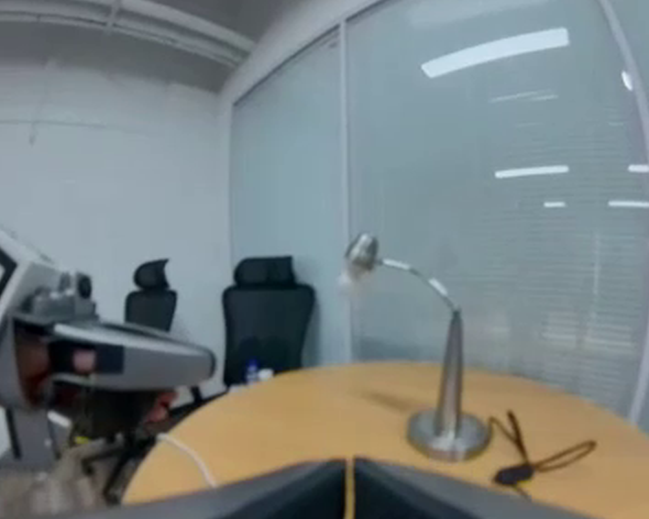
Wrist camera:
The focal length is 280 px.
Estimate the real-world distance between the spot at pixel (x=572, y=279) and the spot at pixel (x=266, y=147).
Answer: My estimate is 1.67 m.
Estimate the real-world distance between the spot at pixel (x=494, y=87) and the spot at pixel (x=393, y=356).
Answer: My estimate is 1.05 m.
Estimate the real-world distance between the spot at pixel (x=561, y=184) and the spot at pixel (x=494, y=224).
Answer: My estimate is 0.24 m.
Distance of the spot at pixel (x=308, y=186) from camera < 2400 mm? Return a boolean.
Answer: True
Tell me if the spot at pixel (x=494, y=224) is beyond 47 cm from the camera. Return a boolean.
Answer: True
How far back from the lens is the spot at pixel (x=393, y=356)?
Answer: Its depth is about 1.02 m.
